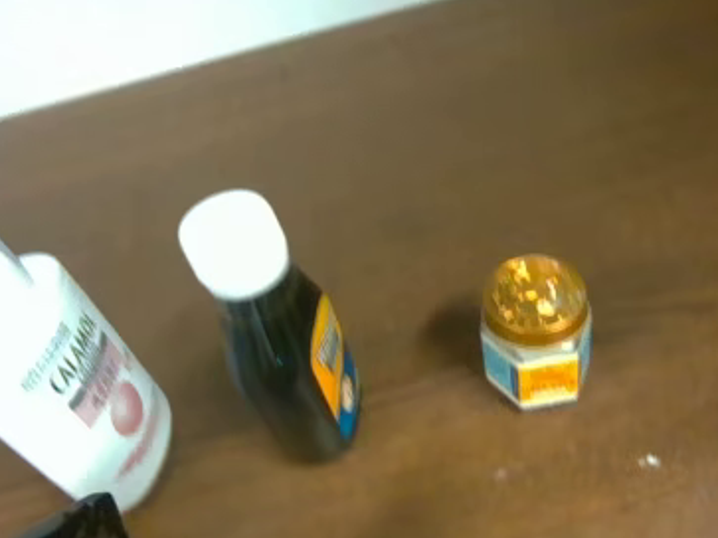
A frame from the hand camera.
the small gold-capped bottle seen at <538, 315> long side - 0.061m
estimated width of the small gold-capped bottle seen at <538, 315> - 0.040m
